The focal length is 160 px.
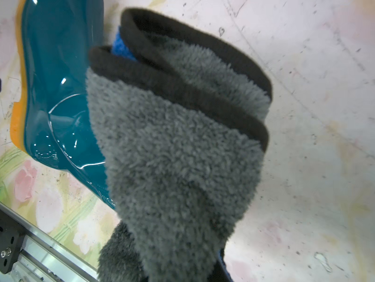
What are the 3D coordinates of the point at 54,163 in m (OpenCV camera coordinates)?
(-0.167, 0.026, 0.190)

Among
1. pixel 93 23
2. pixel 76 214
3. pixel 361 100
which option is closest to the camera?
pixel 361 100

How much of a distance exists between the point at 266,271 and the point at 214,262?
0.532 feet

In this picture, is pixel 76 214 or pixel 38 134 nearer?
pixel 38 134

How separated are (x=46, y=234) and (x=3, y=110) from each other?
24.0cm

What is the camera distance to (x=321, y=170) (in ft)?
0.573

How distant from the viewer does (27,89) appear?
17.4 centimetres

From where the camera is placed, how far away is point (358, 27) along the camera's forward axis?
178mm

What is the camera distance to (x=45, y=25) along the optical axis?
16.5cm

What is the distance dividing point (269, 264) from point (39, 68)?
12.81 inches

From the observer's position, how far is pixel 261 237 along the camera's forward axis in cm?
18.1

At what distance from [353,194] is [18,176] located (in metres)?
0.479

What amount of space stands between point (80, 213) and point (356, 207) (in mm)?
342

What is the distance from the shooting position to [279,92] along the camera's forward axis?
0.621 ft

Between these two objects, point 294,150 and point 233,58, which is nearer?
point 233,58

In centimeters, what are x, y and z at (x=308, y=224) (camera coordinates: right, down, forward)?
(12.7, 8.1, 17.3)

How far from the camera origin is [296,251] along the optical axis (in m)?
0.174

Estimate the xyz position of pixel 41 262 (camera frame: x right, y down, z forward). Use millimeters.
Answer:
(-230, 178, 240)

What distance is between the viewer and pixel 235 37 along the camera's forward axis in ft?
0.673

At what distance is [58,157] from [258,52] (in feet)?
0.899

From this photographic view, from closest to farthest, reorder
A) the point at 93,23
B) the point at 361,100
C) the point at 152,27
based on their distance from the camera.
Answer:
the point at 152,27
the point at 361,100
the point at 93,23

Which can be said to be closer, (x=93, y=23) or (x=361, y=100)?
(x=361, y=100)

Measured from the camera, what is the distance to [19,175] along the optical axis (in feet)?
0.878
